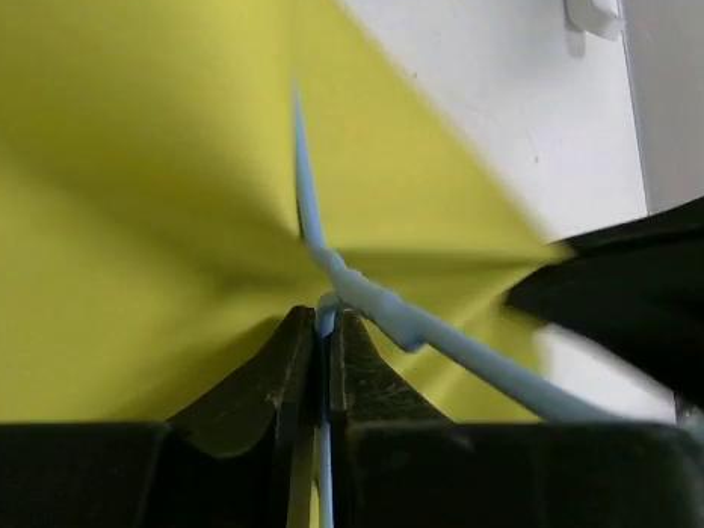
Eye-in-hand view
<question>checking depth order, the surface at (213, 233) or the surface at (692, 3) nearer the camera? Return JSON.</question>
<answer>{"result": "surface at (213, 233)"}</answer>
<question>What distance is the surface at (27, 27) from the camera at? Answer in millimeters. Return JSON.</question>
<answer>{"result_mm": 158}</answer>
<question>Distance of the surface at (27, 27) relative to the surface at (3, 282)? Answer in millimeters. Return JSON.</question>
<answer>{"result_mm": 70}</answer>
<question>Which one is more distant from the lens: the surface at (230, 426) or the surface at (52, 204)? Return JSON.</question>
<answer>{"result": "surface at (52, 204)"}</answer>
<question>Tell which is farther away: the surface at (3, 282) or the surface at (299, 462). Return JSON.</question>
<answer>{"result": "surface at (3, 282)"}</answer>
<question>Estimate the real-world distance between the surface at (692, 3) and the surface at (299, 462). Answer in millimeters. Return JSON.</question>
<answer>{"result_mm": 595}</answer>
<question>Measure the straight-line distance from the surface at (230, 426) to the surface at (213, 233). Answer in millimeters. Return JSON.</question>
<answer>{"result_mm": 112}</answer>
